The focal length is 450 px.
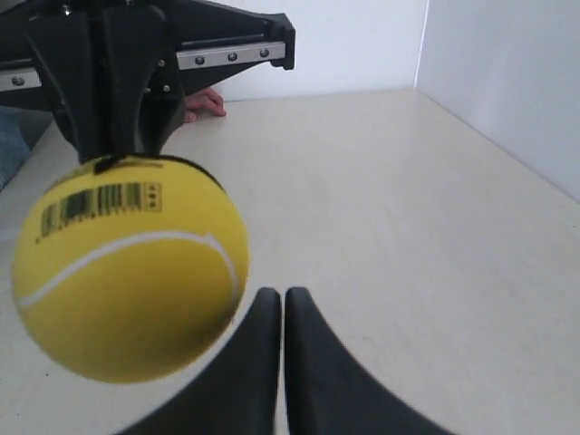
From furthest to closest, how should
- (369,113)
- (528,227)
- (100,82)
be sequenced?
(369,113), (528,227), (100,82)

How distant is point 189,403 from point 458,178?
582 mm

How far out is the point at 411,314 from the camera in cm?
37.6

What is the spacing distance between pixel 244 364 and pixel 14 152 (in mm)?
669

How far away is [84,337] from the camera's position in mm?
99

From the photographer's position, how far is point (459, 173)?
604 mm

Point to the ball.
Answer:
(128,264)

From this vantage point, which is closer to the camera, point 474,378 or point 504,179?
point 474,378

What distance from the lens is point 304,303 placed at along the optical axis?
10.5 cm

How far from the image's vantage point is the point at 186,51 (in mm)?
195

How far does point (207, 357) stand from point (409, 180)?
36.2 cm

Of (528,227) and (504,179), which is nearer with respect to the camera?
(528,227)

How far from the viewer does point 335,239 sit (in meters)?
0.47

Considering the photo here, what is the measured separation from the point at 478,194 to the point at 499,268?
15.0 centimetres

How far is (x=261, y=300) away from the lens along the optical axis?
0.11 meters

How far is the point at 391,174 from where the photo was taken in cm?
60.3

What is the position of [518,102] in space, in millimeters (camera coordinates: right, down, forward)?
(318, -136, 624)

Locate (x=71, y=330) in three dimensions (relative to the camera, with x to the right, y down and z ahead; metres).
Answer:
(-0.047, 0.028, 0.098)
